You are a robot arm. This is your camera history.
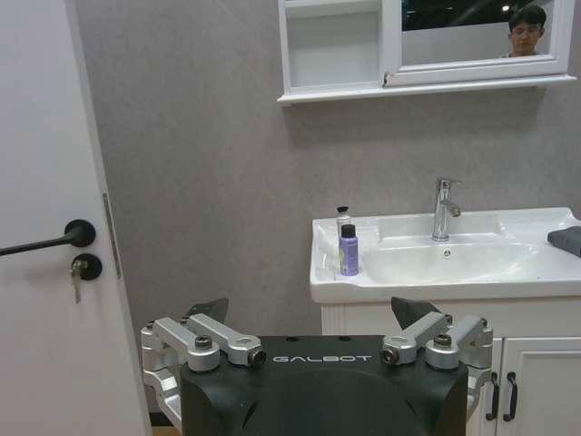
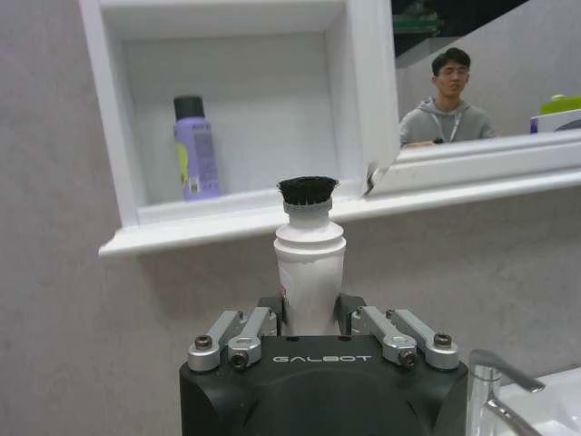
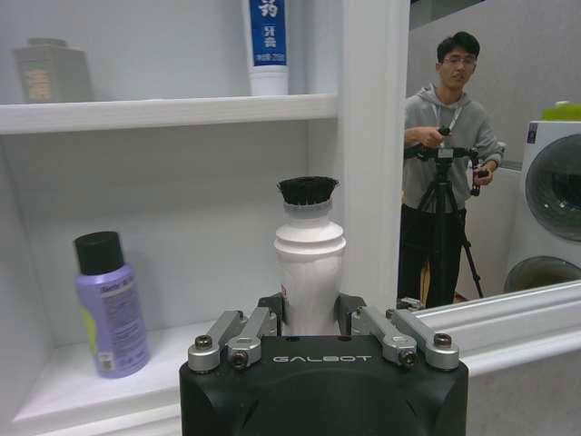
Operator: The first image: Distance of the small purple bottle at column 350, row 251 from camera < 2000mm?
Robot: yes
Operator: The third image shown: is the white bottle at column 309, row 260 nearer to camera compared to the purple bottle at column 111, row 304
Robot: yes
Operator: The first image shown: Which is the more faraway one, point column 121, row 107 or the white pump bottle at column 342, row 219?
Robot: From the camera's viewpoint, the farther of point column 121, row 107 and the white pump bottle at column 342, row 219 is point column 121, row 107.
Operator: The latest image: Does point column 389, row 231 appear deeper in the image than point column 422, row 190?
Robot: no
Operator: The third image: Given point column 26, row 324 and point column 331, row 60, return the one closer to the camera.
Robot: Of point column 26, row 324 and point column 331, row 60, nearest the camera position is point column 331, row 60.
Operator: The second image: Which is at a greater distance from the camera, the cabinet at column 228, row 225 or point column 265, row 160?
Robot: Of the cabinet at column 228, row 225 and point column 265, row 160, the one sitting further away is point column 265, row 160.
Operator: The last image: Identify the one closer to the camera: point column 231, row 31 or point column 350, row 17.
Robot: Between point column 231, row 31 and point column 350, row 17, the one more in the foreground is point column 350, row 17.
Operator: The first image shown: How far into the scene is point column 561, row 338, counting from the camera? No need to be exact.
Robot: The photo places point column 561, row 338 at a depth of 742mm.
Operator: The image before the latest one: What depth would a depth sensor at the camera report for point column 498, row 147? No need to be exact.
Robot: Point column 498, row 147 is at a depth of 458mm.
